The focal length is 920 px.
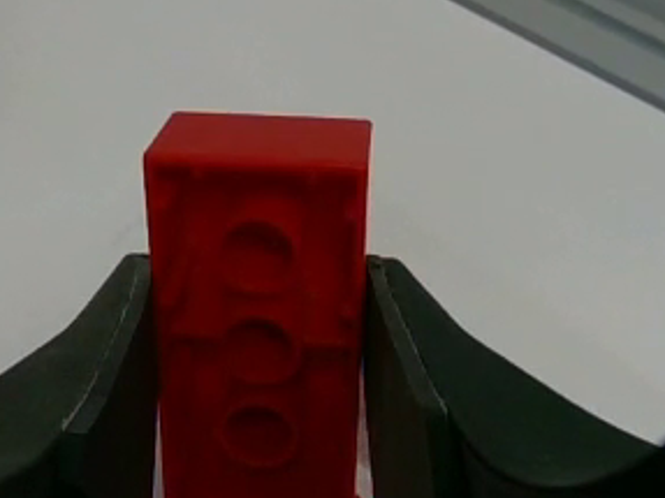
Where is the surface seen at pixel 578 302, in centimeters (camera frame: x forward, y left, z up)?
(33.6, -8.8, -1.8)

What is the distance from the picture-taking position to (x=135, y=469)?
111 mm

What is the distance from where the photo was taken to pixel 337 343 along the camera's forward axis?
0.134 m

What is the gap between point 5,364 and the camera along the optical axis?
0.336 meters

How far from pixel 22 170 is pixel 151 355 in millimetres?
280

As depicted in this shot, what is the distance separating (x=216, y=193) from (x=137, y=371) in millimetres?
27

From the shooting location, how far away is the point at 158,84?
0.397 m

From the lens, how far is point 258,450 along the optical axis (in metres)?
0.143

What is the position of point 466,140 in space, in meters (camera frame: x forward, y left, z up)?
(0.373, -0.054, 0.045)

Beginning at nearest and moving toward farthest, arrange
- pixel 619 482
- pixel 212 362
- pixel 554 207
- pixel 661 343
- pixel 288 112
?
1. pixel 619 482
2. pixel 212 362
3. pixel 661 343
4. pixel 554 207
5. pixel 288 112

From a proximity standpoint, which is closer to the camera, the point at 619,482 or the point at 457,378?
the point at 619,482

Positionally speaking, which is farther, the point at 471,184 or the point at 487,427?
the point at 471,184

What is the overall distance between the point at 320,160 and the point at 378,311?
0.022 m

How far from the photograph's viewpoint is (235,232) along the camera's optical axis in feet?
0.418

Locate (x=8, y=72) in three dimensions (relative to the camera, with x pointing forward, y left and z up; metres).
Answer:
(0.406, 0.149, 0.081)

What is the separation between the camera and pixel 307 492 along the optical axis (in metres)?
0.145

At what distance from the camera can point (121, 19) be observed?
0.419m

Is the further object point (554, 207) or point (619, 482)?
point (554, 207)

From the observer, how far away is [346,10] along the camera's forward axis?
16.24 inches

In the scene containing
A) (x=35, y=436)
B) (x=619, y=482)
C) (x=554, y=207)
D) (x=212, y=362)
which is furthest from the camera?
(x=554, y=207)

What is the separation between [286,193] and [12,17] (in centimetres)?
34.9

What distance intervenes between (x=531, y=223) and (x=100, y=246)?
16.7 centimetres

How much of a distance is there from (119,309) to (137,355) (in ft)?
0.035
